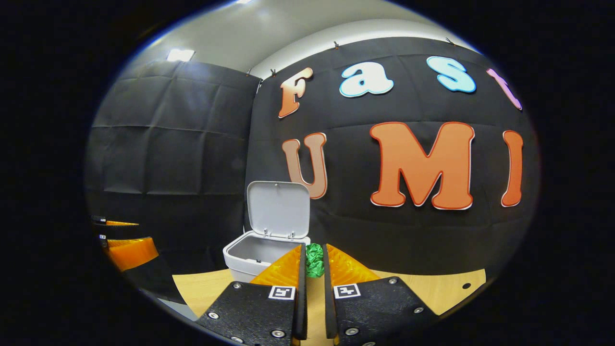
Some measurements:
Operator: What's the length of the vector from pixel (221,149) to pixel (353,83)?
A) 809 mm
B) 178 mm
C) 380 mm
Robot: A)
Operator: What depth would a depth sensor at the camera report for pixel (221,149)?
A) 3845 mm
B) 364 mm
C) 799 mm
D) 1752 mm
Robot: C)
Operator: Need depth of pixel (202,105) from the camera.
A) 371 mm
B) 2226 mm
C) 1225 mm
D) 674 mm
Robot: D)
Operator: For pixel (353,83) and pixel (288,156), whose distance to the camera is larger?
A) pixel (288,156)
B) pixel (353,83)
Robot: A)
